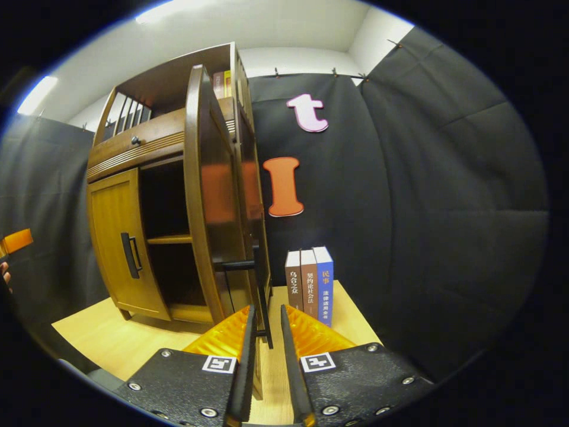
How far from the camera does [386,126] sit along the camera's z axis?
0.88 meters

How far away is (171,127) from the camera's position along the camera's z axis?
0.40 m

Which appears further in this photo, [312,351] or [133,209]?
[133,209]

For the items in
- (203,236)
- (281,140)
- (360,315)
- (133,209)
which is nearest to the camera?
(203,236)

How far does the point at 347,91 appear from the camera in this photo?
3.039 ft

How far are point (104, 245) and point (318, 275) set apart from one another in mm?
698

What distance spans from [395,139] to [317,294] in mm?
964

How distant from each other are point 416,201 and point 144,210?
3.681 feet

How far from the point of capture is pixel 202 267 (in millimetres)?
127

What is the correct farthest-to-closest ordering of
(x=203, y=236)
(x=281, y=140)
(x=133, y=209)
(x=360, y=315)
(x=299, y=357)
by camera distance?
(x=281, y=140)
(x=360, y=315)
(x=133, y=209)
(x=203, y=236)
(x=299, y=357)

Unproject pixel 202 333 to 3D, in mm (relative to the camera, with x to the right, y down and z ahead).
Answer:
(-268, 474, 486)

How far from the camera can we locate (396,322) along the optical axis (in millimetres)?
807

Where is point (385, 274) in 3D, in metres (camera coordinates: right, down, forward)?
(0.598, 0.390, 0.936)

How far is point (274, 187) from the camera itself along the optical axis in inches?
36.26

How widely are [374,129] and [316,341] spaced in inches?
46.49

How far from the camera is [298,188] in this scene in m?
0.93

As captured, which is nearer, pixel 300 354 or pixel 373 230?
pixel 300 354

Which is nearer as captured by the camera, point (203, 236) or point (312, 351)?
point (312, 351)

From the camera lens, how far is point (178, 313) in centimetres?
48.3

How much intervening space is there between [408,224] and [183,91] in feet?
4.68

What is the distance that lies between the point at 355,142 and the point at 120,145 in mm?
1074

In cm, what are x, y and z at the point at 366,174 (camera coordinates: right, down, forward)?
(44.4, -23.7, 93.0)

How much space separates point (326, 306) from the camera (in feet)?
1.54
